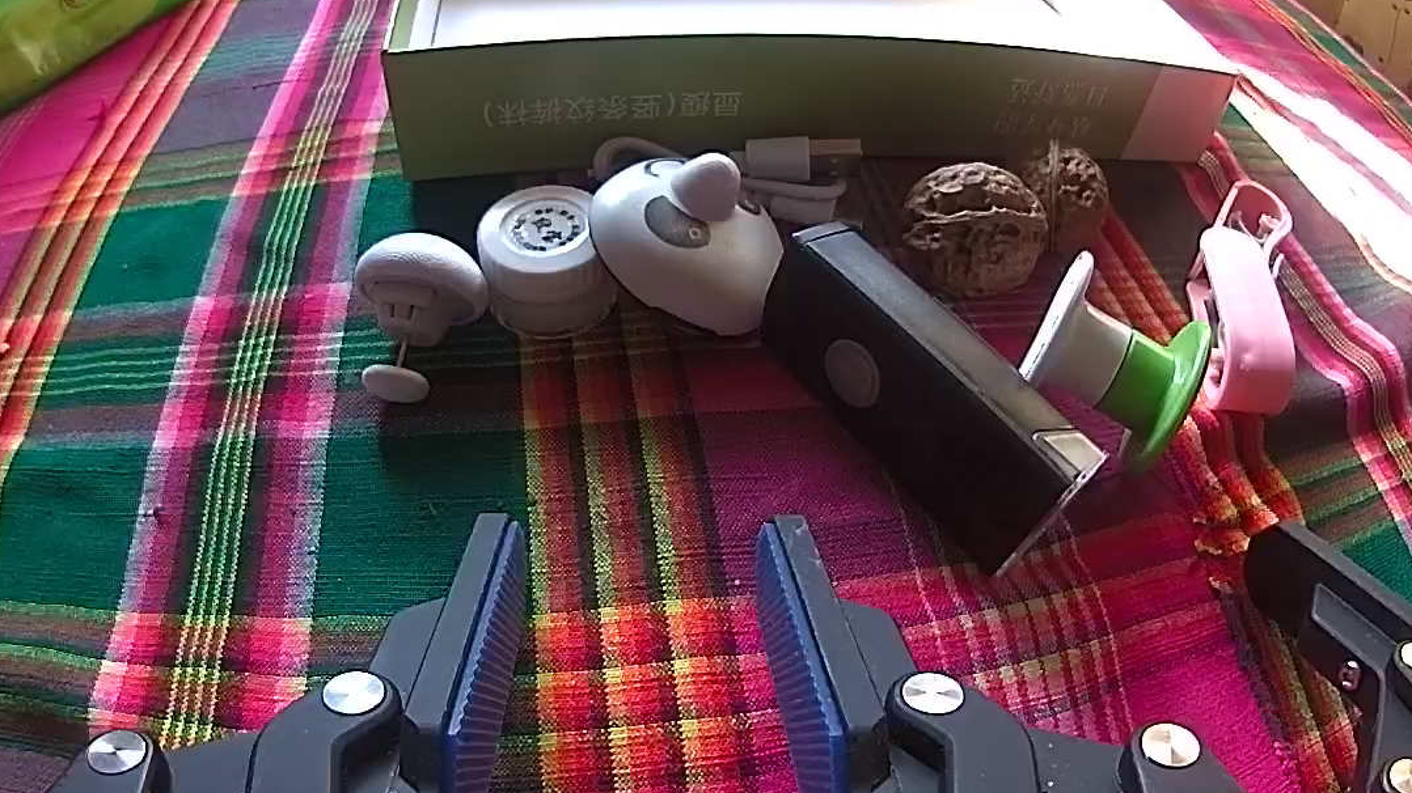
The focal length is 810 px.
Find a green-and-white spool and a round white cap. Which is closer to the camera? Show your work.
Green-and-white spool: at (1133, 364), depth ≈ 12.7 cm
Round white cap: at (546, 259), depth ≈ 14.9 cm
Depths: 12.7 < 14.9
Closer to the camera: green-and-white spool
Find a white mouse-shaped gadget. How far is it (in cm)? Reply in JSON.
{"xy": [688, 246], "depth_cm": 14.8}
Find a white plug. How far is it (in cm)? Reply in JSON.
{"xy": [419, 285], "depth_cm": 14.3}
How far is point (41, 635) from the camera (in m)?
0.110
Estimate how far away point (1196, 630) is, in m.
0.115
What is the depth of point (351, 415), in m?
0.146
